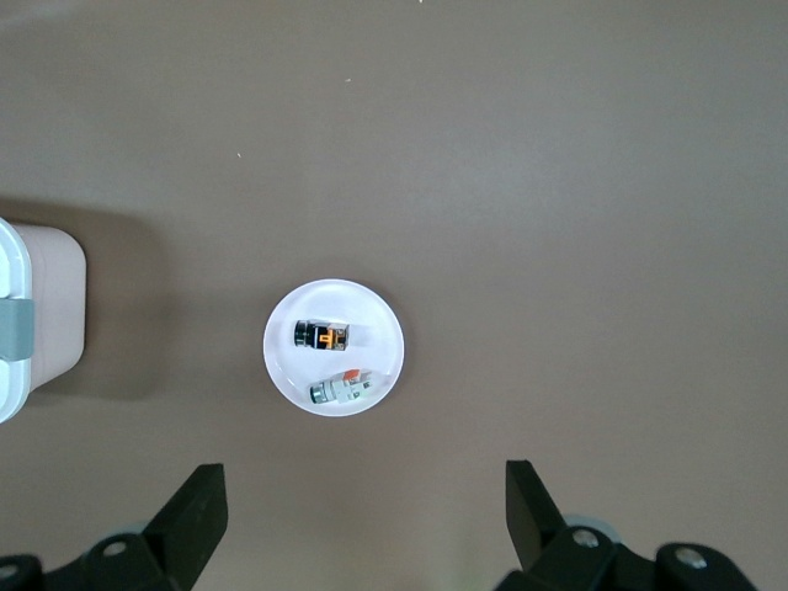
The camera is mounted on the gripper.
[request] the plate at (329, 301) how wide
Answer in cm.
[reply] Probably around 18.3 centimetres.
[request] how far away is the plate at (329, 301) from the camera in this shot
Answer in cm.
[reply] Roughly 62.3 centimetres from the viewpoint.
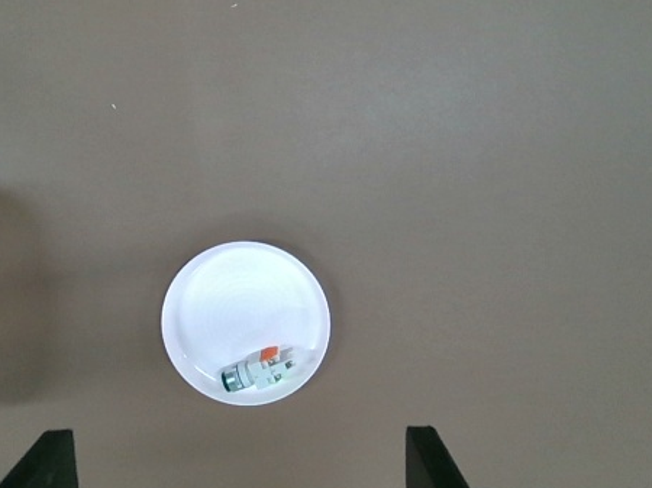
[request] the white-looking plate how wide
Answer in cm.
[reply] Probably around 18.4 centimetres.
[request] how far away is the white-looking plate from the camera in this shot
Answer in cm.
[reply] Roughly 61.7 centimetres from the viewpoint.
